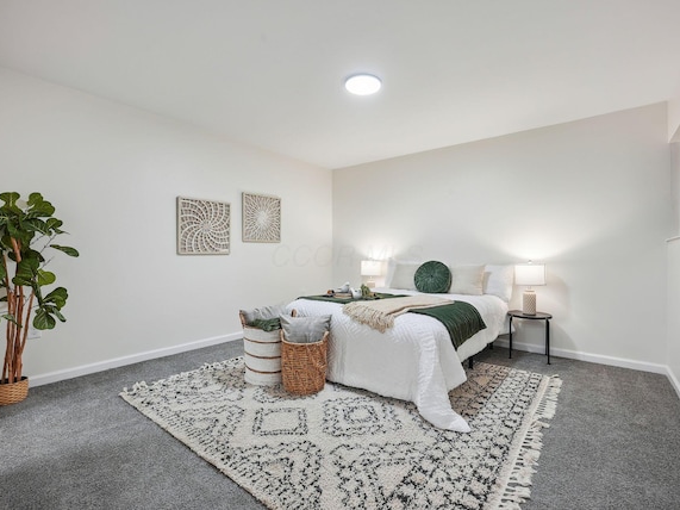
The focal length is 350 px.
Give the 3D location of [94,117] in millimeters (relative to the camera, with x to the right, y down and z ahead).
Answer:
(-2206, -1239, 3161)

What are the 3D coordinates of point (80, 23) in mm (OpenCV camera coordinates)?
(-1600, -1430, 2169)

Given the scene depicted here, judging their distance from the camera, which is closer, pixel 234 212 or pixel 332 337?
pixel 332 337

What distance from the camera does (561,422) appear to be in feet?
7.14

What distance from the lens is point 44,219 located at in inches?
110

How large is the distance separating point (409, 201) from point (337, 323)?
8.61ft

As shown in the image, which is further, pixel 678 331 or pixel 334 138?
pixel 334 138

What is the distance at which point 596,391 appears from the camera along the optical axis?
2.67 m

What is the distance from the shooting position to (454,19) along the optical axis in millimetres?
2059

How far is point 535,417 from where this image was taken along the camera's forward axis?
223cm

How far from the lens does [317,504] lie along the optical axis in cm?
147

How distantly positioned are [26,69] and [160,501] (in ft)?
10.6

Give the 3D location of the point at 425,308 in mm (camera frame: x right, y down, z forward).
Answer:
(705, 434, 2825)

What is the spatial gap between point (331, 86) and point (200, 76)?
41.3 inches

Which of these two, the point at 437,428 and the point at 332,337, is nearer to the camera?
the point at 437,428

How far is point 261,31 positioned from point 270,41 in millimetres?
103

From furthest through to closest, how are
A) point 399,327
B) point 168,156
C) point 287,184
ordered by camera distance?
point 287,184 > point 168,156 > point 399,327

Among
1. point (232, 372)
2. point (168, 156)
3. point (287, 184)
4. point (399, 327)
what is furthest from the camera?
point (287, 184)

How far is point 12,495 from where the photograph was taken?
1589mm

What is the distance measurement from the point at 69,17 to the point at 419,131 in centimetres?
312

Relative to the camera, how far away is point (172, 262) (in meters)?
3.73

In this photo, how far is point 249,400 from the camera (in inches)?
97.6

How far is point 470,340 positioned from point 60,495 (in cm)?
270
